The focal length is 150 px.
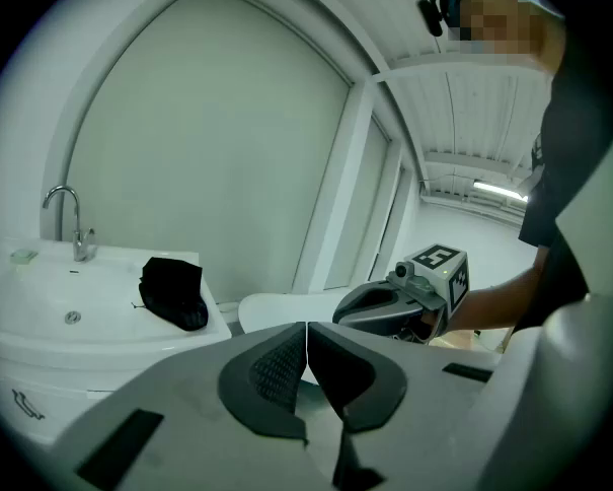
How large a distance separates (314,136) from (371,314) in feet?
3.914

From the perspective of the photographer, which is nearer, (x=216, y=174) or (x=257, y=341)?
(x=257, y=341)

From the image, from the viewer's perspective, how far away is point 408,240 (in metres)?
3.046

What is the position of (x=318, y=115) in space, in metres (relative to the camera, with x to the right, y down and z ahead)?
(0.096, -0.966, 0.935)

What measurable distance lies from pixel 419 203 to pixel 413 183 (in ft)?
3.345

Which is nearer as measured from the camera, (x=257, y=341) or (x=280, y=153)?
(x=257, y=341)

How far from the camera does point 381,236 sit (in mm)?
1733

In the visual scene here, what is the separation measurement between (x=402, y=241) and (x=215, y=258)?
283.0cm

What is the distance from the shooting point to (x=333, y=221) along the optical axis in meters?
1.108

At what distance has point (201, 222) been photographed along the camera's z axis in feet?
2.214

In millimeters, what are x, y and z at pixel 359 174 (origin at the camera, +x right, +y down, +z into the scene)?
(531, -708, 1423)

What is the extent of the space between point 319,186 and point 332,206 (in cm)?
21.1

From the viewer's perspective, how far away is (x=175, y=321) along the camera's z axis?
0.818 feet

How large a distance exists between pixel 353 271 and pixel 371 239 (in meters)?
0.446

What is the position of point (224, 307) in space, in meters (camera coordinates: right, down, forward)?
(-0.494, 0.377, 0.815)

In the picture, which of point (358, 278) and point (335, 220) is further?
point (358, 278)

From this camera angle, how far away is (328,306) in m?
1.126

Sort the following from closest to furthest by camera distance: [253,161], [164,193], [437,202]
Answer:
[164,193] < [253,161] < [437,202]

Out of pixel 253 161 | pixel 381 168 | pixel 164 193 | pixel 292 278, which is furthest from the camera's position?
pixel 381 168

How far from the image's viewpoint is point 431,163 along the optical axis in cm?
189.4

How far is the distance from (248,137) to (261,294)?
0.868 metres

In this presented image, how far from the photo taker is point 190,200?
2.012ft

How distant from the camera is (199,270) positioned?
1.594ft
